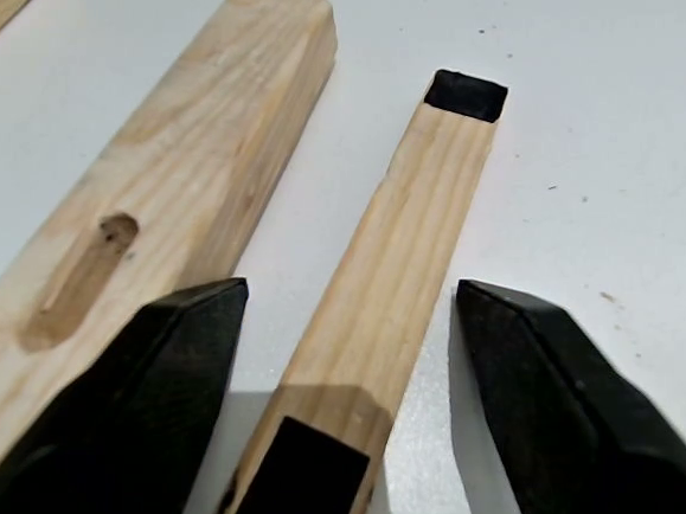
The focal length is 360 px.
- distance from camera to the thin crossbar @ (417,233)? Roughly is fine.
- Approximately 10 cm
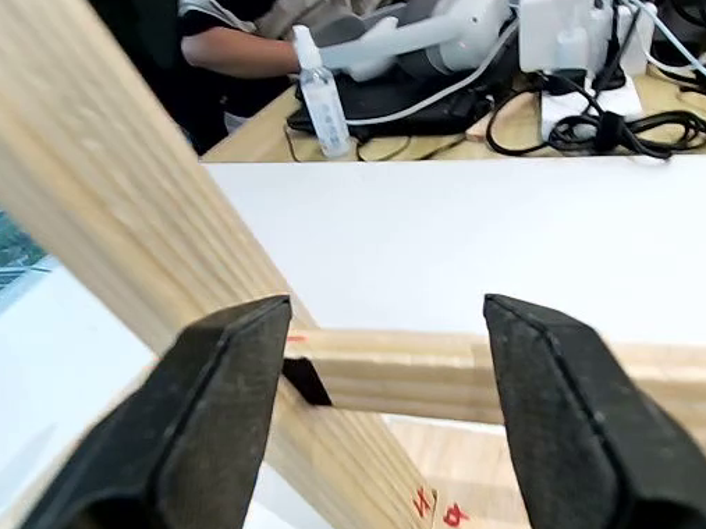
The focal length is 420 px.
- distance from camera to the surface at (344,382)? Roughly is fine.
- Approximately 11 cm
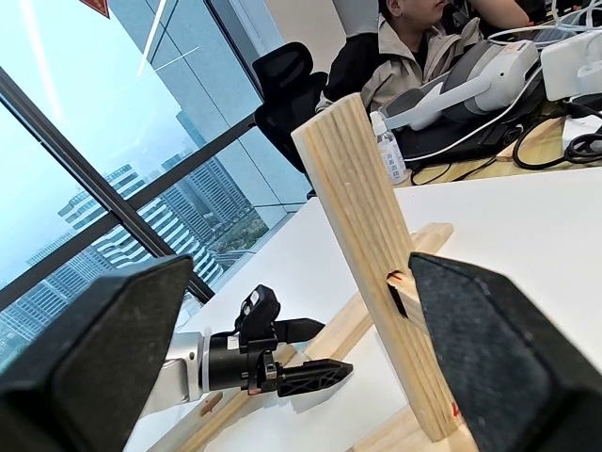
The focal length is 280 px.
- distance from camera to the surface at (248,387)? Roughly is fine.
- Approximately 28 cm
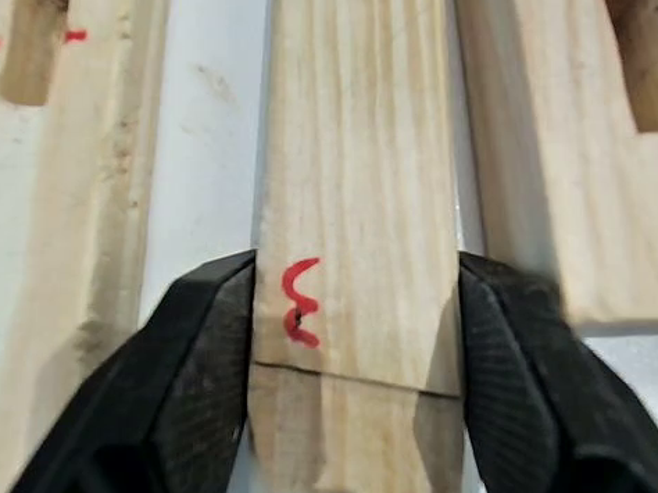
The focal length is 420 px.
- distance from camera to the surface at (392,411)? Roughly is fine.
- Approximately 8 cm
